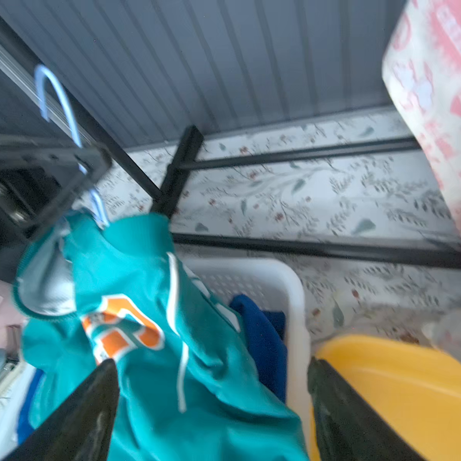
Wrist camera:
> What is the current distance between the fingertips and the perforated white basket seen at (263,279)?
18.1cm.
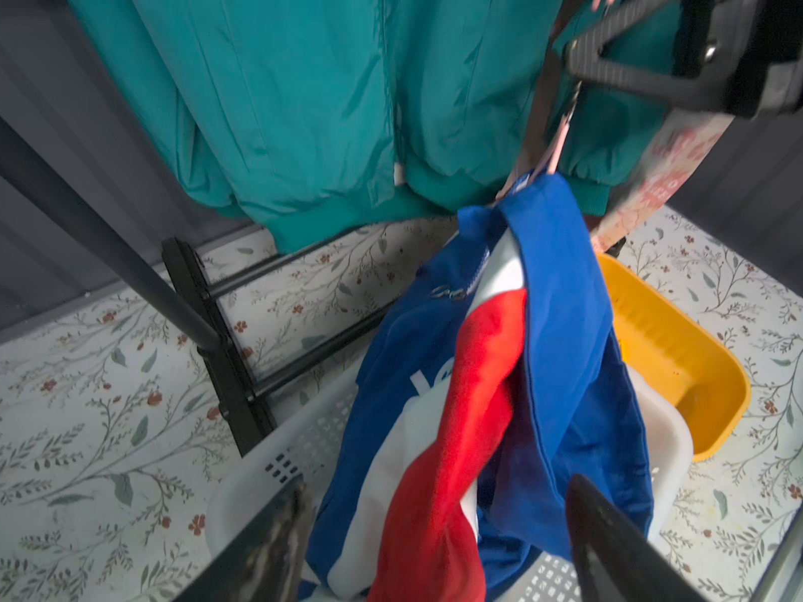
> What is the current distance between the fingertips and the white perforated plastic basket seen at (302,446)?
23.7cm.
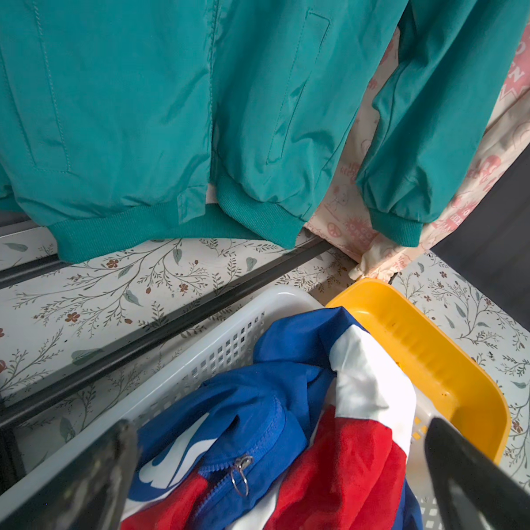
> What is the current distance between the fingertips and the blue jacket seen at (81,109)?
22.6cm.
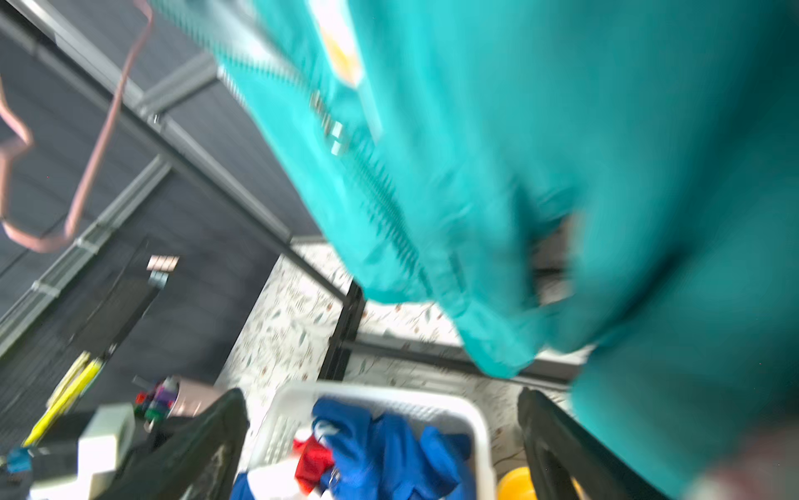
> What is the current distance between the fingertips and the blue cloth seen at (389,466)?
30.8cm.
